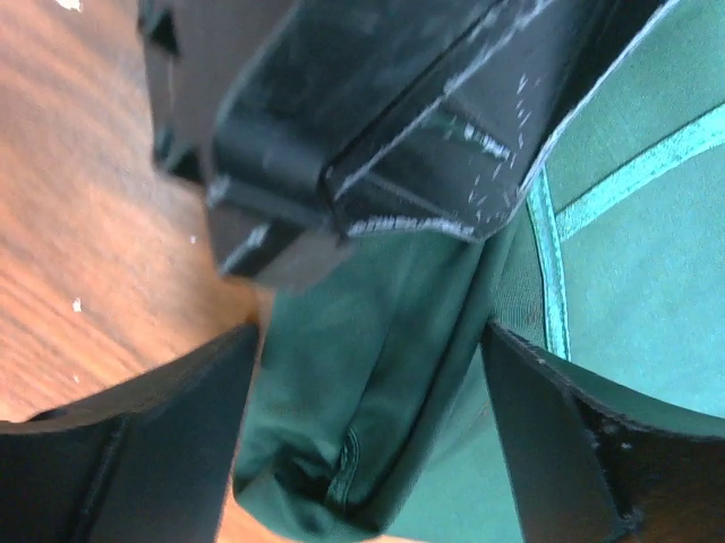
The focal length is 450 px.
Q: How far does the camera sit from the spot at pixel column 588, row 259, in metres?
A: 0.148
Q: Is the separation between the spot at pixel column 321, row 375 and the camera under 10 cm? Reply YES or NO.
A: NO.
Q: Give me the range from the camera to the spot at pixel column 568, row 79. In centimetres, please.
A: 7.8
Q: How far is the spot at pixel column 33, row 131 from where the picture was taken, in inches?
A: 4.8
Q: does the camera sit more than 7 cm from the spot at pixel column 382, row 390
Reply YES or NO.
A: YES.
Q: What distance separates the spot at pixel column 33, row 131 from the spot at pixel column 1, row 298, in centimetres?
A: 5.7
